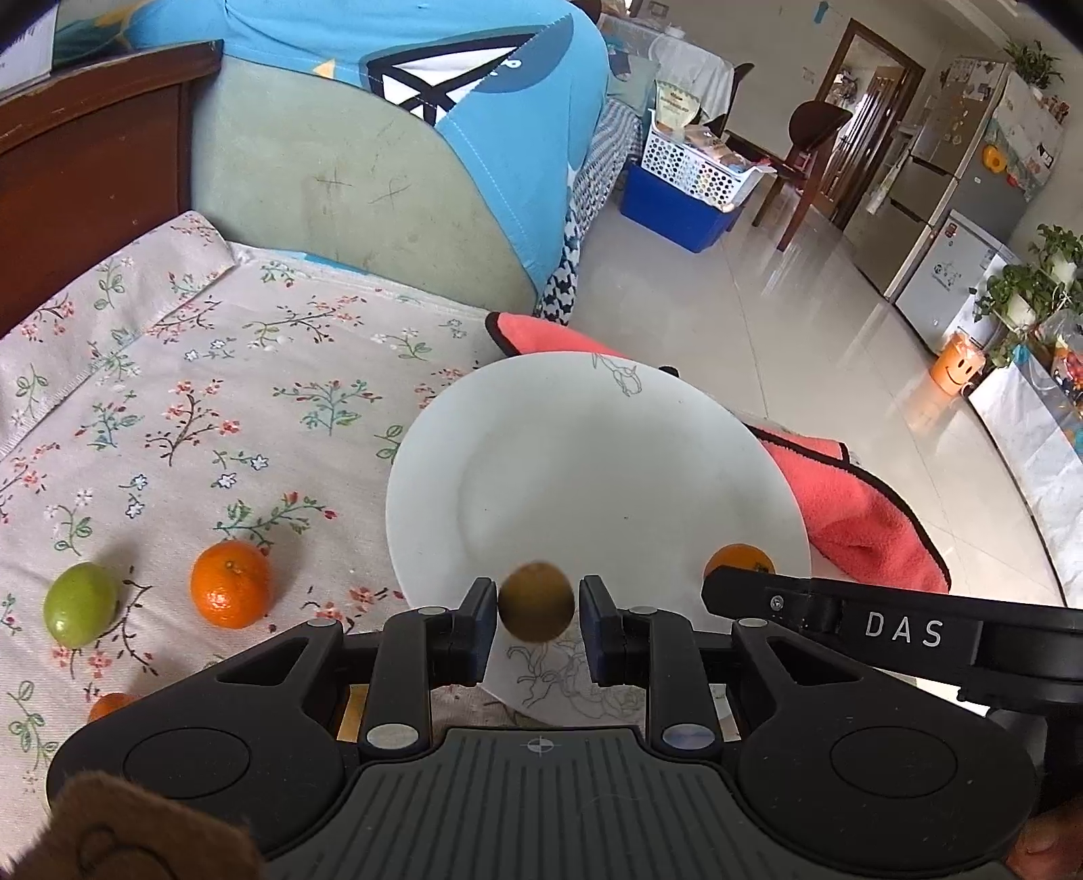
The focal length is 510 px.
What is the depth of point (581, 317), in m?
1.038
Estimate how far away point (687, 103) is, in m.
1.227
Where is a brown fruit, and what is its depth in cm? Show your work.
Position in the image: (537, 600)
Endpoints: (537, 562), (537, 643)
Size in the image = 643 - 562 = 81 px
Actual size ≈ 2.3 cm
Distance = focal length · actual size / size in the image = 510 · 2.3 / 81 = 14.5 cm
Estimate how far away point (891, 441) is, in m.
1.157
